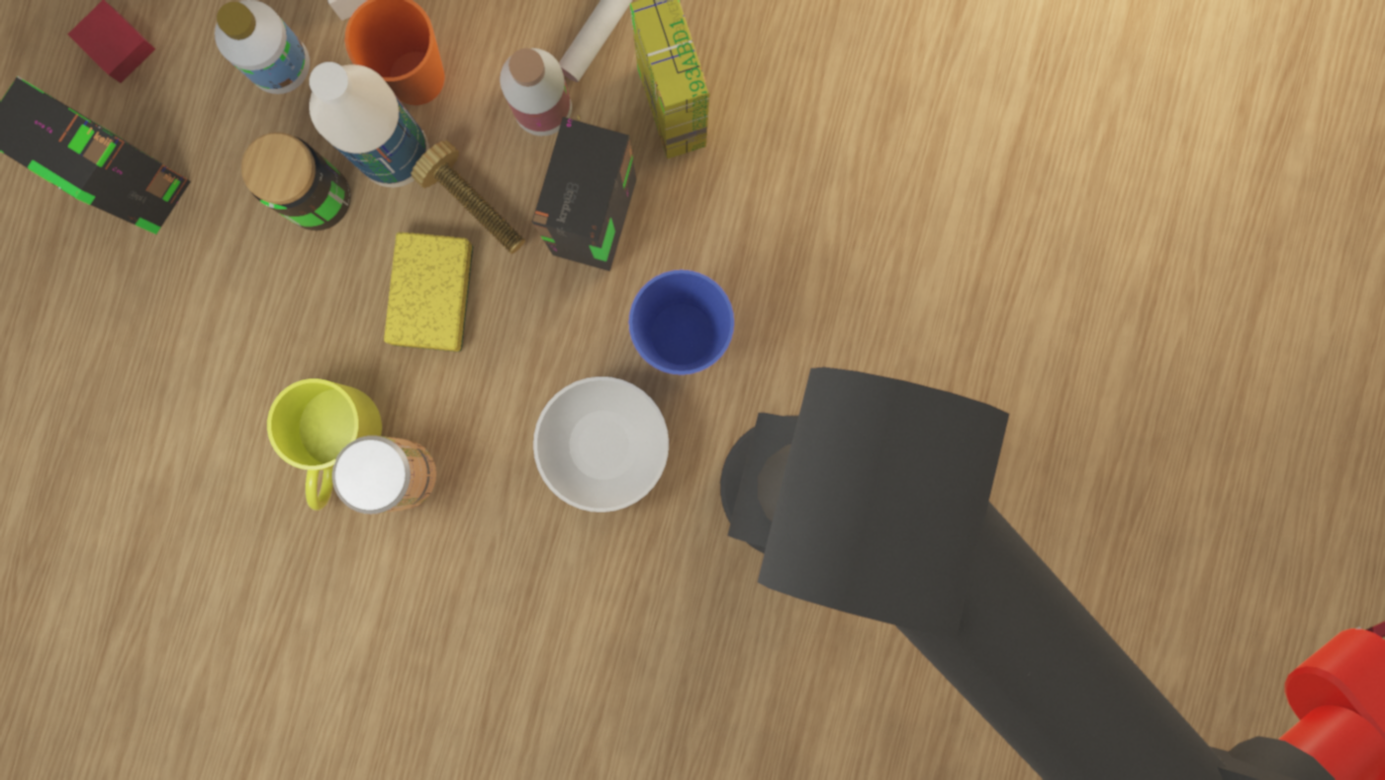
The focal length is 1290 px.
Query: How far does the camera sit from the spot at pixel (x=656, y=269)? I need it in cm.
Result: 122.2
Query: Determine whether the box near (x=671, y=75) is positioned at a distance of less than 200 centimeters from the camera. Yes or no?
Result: Yes.
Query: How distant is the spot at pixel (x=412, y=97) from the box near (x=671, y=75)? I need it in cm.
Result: 27.9
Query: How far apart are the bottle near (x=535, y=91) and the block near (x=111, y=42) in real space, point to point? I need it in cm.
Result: 42.0
